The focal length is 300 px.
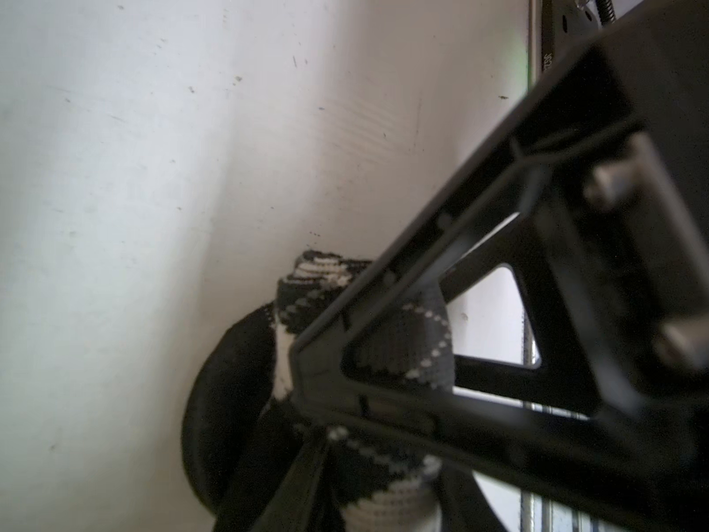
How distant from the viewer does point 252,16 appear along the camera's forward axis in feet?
0.405

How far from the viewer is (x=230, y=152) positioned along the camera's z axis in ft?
0.371

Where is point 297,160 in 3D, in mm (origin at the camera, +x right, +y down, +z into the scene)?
(-22, -40, 123)

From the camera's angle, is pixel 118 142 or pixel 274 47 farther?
pixel 274 47

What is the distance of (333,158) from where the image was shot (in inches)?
5.15

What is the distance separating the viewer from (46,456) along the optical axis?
0.086m

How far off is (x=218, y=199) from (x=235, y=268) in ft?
0.076

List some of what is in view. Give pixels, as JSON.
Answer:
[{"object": "argyle sock", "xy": [311, 295]}]

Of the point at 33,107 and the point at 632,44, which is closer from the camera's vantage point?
the point at 632,44

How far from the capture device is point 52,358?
88 mm

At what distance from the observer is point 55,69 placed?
3.78 inches

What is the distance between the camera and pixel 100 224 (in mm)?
95

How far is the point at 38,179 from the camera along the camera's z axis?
9.1cm

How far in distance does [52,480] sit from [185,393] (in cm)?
3.3

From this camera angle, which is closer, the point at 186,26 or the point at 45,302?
the point at 45,302

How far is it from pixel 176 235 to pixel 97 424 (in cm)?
5.4

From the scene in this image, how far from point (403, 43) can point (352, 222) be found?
0.102 m

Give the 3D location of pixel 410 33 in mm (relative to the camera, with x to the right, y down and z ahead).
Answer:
(32, -119, 161)
